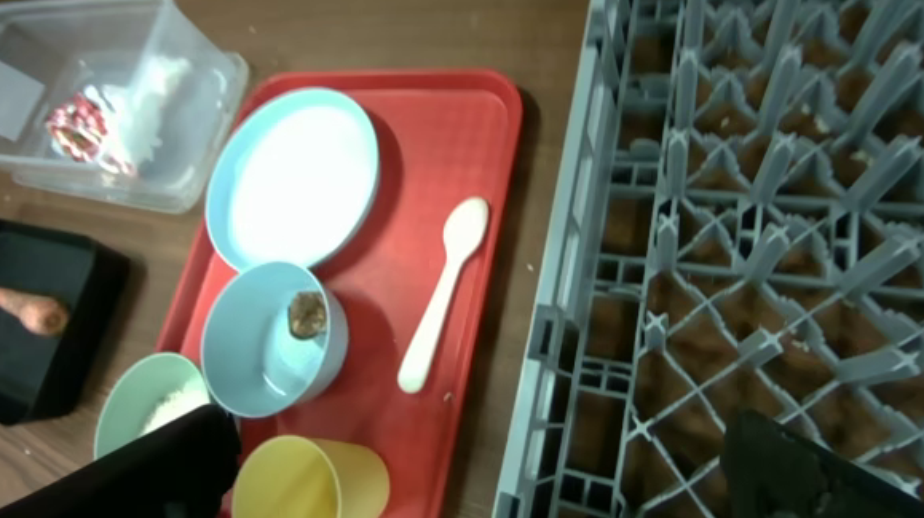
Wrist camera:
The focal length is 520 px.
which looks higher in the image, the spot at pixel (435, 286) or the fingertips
The spot at pixel (435, 286)

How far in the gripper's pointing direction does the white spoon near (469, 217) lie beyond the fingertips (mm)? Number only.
309

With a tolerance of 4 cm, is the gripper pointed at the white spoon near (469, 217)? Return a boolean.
False

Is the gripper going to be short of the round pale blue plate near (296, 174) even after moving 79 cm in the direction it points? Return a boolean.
False

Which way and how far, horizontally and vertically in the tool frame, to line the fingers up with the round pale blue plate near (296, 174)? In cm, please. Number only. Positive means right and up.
[-17.3, -7.2]

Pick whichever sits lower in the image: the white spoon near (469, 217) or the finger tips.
The finger tips

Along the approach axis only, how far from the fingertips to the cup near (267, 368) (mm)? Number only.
273

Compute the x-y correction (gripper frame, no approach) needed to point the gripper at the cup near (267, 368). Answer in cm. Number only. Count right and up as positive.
[-17.6, -20.2]

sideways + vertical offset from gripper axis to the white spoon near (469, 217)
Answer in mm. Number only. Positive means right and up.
[-8, -81]

